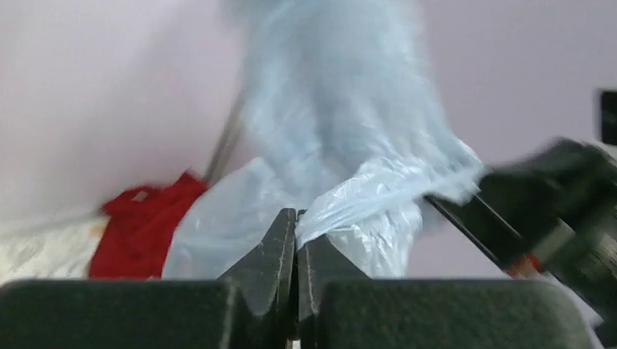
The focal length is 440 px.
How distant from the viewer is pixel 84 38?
0.635 meters

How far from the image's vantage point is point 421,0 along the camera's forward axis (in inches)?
28.40

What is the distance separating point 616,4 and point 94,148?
2.766 feet

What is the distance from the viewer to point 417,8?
72.7cm

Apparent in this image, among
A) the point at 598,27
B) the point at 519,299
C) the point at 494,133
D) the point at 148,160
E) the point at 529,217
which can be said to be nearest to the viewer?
the point at 519,299

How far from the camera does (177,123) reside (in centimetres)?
90.0

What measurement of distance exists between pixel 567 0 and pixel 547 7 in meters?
0.026

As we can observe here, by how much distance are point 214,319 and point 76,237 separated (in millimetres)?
815

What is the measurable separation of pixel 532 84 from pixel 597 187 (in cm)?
43.5

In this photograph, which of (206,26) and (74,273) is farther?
(206,26)

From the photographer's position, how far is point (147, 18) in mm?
696

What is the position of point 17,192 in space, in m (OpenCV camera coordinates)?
(-0.479, 0.029, 0.710)

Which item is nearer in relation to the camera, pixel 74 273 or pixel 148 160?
pixel 74 273

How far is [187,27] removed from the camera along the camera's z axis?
766 millimetres

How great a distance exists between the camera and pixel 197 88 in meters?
0.882

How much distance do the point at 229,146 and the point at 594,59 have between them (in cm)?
73.2

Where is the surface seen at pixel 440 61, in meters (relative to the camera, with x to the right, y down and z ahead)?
(0.220, -0.189, 0.720)

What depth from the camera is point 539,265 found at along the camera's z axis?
0.911 feet

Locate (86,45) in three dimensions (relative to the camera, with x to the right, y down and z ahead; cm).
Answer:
(-33.5, -19.5, 64.4)

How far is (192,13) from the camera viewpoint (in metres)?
0.757

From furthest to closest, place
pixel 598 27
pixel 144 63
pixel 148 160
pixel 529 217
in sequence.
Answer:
1. pixel 148 160
2. pixel 144 63
3. pixel 598 27
4. pixel 529 217

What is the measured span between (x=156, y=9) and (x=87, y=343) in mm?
760

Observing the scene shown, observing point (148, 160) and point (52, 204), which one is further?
point (148, 160)
